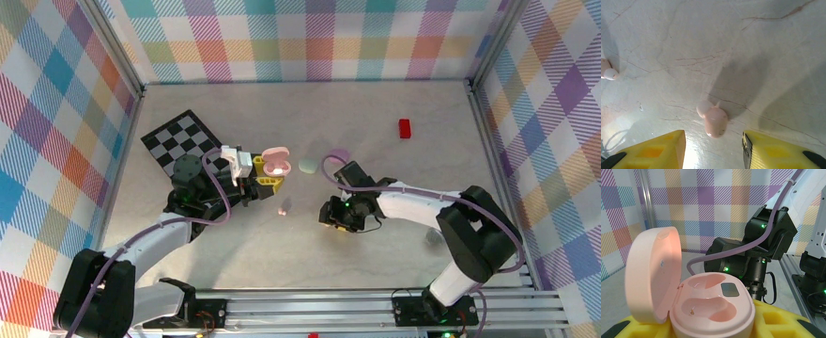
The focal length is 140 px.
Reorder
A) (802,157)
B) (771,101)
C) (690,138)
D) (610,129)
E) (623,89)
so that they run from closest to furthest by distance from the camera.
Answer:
1. (802,157)
2. (771,101)
3. (690,138)
4. (623,89)
5. (610,129)

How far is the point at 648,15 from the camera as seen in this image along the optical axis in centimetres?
9.7

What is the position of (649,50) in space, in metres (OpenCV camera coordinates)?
(-0.051, -0.027, 0.110)

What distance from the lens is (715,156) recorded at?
0.12 meters

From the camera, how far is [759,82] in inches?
3.09

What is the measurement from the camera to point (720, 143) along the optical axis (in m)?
0.11

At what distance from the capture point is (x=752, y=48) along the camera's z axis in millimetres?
73

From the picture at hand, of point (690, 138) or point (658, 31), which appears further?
point (690, 138)

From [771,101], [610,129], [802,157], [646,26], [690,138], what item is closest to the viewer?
[802,157]

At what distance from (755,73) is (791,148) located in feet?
0.13

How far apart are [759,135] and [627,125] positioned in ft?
0.61

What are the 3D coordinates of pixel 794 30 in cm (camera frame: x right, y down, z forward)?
(3.6, -2.4, 6.2)

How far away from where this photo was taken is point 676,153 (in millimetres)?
72

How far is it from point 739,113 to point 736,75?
0.087 feet

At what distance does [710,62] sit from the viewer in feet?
0.29

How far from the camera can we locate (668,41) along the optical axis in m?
0.10

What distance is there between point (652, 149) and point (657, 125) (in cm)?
8.7

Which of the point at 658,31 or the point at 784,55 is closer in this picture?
the point at 784,55

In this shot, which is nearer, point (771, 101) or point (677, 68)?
point (771, 101)

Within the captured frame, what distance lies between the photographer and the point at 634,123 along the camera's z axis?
0.18 m

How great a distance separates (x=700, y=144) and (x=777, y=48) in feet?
0.34

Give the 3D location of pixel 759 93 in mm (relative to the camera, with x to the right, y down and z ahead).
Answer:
(26, 5, 81)
